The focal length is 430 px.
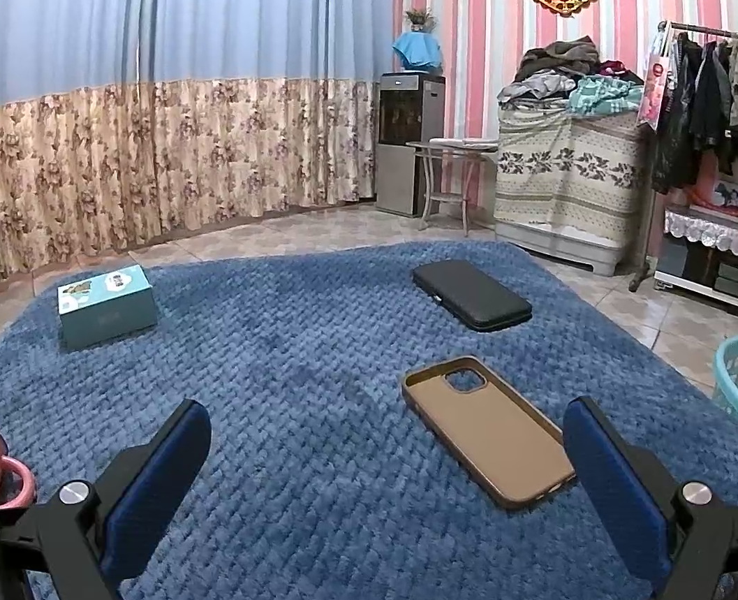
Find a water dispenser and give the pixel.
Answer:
(407,137)

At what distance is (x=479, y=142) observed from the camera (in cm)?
254.3

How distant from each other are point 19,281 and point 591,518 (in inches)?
100.21

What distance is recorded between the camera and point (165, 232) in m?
2.363

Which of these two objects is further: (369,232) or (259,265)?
(369,232)

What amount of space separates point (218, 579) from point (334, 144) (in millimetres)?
3021

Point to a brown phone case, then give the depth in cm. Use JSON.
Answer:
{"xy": [487, 427], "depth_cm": 29.7}

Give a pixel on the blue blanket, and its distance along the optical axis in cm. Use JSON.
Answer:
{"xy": [280, 397], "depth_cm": 33.3}

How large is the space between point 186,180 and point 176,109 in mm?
437

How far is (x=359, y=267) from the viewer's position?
0.565 m

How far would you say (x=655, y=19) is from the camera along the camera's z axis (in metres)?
1.630

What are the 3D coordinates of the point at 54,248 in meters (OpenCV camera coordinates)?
(-1.716, -0.259, 1.877)

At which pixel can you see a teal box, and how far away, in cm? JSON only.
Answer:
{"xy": [105, 306], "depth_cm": 38.4}

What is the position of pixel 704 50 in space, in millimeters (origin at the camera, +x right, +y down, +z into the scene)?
(1520, -1118, 1256)

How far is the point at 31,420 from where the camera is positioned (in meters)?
0.269

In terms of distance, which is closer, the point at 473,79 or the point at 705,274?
the point at 705,274

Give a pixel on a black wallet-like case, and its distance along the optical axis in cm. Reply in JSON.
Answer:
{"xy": [470, 294], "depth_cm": 47.9}

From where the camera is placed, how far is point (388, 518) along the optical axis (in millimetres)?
229

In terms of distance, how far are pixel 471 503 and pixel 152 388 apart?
0.887 feet

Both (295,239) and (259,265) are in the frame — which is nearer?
(259,265)

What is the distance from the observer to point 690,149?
59.16 inches

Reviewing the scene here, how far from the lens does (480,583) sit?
0.185 meters
